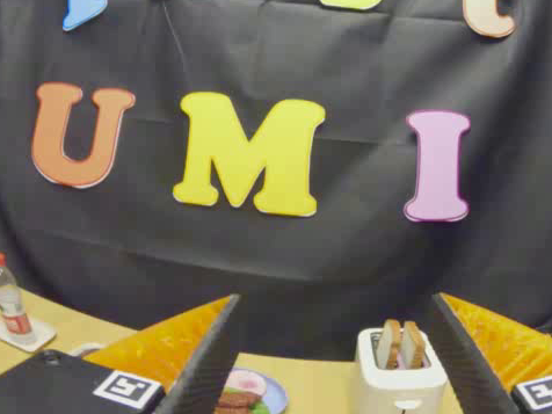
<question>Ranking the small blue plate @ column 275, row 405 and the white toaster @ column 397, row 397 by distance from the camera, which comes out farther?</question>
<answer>small blue plate</answer>
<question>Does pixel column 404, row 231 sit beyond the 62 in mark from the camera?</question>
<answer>No.</answer>
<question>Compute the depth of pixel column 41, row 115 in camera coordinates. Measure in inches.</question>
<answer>35.6</answer>
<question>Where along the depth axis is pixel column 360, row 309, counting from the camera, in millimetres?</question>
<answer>877</answer>
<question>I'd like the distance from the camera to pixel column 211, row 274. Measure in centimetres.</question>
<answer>89.0</answer>
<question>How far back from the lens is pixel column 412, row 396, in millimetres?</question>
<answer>418</answer>
